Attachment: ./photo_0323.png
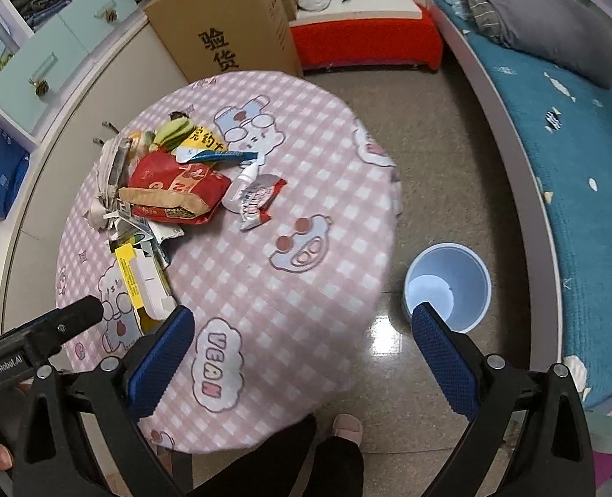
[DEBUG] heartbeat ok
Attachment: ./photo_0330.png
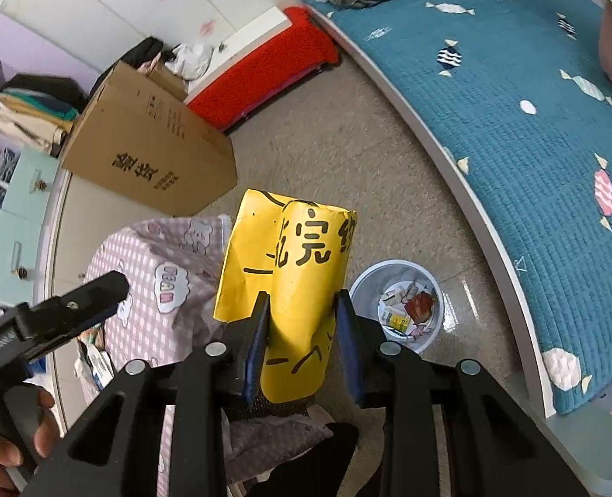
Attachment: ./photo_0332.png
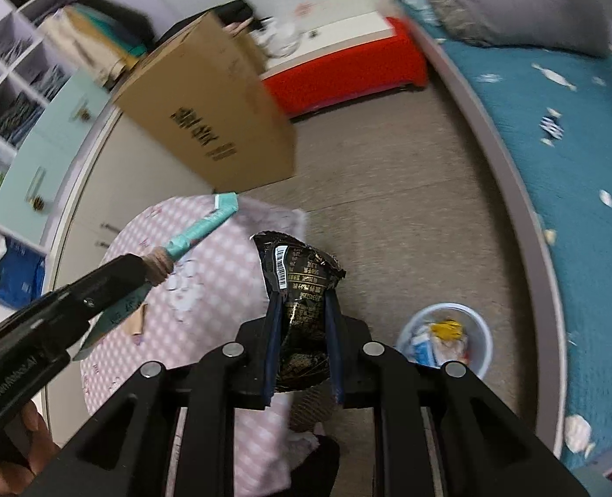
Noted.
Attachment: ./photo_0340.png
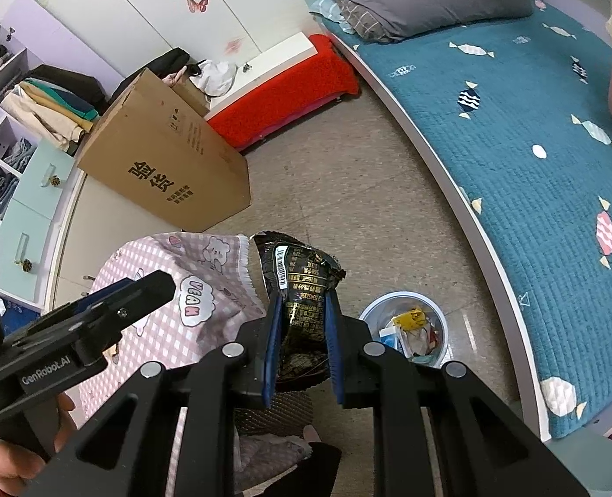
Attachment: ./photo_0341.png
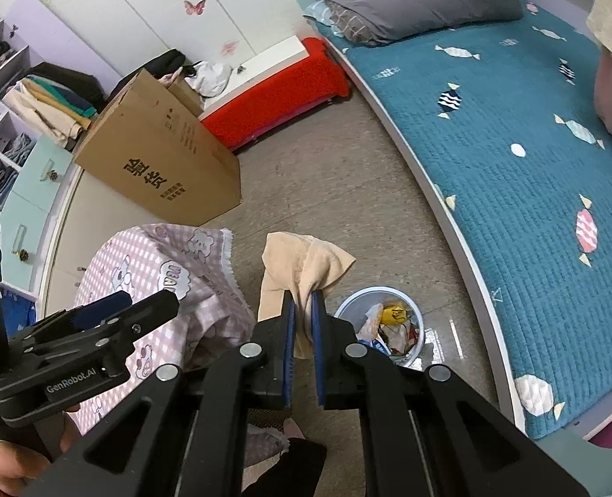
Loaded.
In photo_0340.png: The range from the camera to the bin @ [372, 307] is 0.68 metres.
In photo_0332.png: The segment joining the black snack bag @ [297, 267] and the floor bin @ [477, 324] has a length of 0.65 metres.
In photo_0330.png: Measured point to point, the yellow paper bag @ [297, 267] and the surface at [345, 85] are 1.34 metres apart.
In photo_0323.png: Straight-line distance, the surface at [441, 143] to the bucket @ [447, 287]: 0.64 metres.
